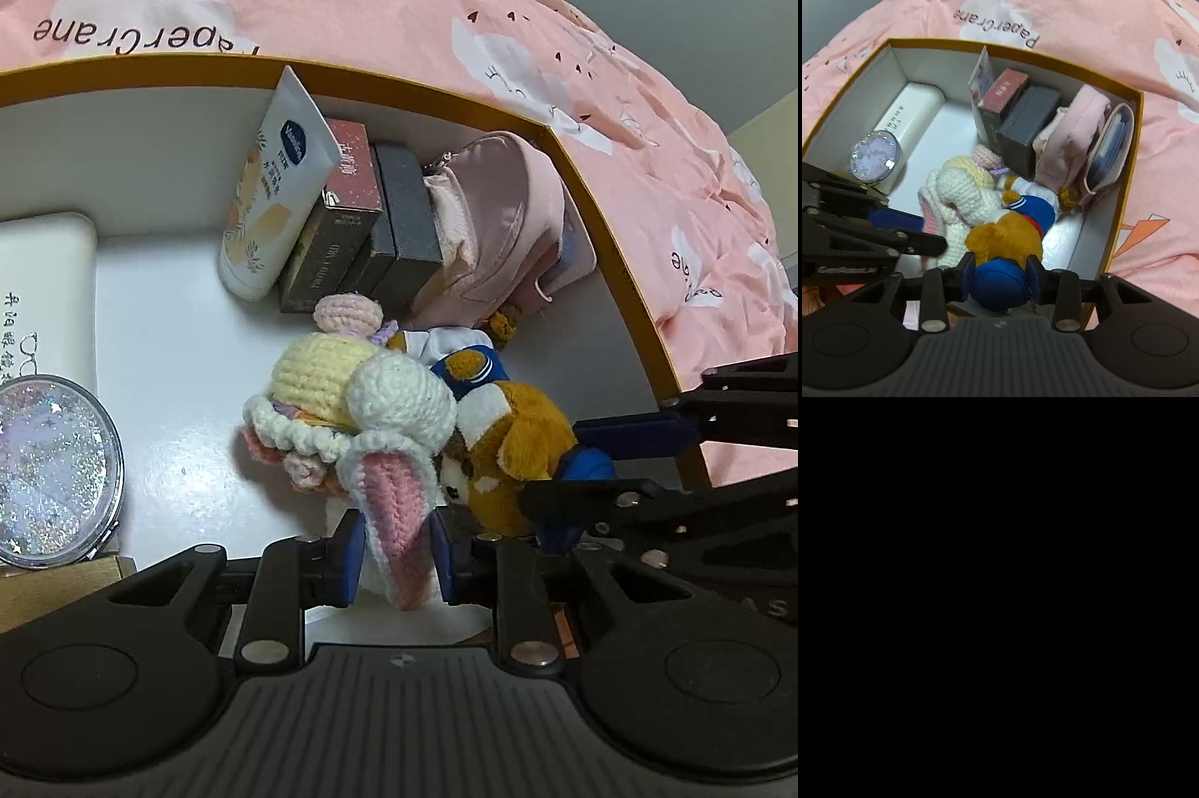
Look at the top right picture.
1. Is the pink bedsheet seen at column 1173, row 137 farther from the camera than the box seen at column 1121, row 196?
yep
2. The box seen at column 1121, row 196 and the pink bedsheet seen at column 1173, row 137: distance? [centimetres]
about 18.0 centimetres
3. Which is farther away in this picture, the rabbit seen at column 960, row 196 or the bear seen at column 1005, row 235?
the rabbit
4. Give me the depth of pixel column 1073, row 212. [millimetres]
about 241 millimetres
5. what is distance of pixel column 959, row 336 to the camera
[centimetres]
about 5.0 centimetres
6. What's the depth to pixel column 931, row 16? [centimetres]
about 29.9 centimetres
